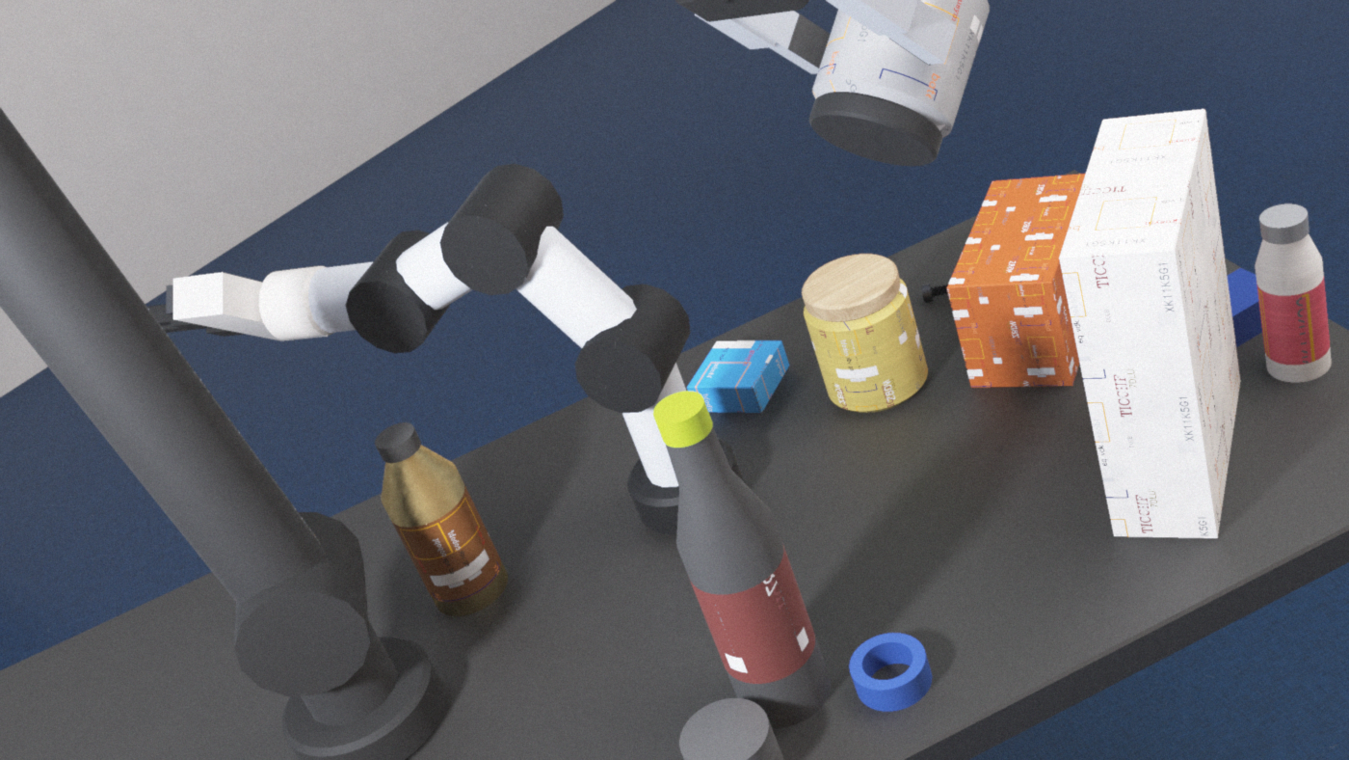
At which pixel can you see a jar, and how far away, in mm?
(864,333), 1150 mm

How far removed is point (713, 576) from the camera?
89.1 cm

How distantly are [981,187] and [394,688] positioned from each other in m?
1.893

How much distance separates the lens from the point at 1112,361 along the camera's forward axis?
92.1 cm

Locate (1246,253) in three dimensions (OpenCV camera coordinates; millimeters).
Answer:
(857, -190, 2299)

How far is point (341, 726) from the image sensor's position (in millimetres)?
1031

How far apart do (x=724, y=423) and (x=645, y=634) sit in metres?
0.236

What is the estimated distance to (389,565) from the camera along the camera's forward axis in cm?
122.8

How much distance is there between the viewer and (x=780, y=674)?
0.933 meters

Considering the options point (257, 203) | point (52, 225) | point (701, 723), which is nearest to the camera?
point (52, 225)

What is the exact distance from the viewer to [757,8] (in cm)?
84.1

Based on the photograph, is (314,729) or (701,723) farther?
(314,729)

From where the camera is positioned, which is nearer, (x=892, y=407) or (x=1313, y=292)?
(x=1313, y=292)

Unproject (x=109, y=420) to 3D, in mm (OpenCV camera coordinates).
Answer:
(-328, 24, 891)

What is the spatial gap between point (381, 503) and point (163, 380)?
1.407ft

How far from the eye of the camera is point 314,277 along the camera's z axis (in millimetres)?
1155

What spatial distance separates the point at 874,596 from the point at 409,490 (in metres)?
0.334

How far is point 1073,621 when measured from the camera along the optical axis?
3.135ft
